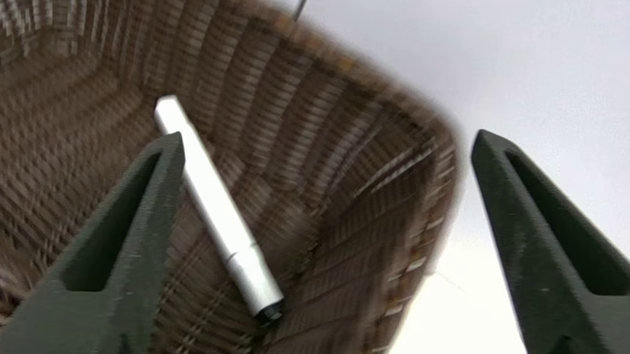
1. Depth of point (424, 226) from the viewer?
It's about 20.0 cm away.
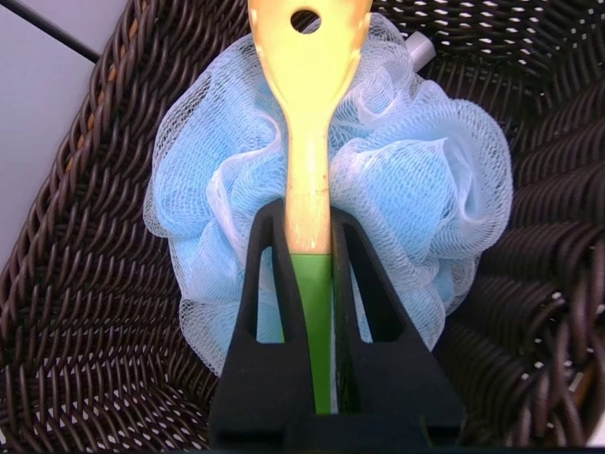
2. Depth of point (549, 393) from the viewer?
It's about 10.2 cm away.
